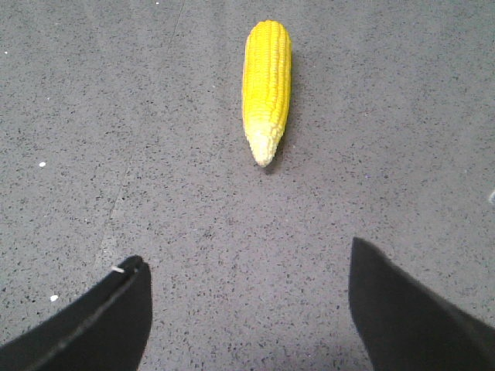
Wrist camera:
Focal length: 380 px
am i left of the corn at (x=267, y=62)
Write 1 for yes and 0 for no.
1
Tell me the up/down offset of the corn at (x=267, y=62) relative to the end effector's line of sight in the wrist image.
Up: 0.045 m.
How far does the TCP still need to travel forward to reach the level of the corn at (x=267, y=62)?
0.291 m.
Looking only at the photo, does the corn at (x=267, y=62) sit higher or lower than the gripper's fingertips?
Higher.
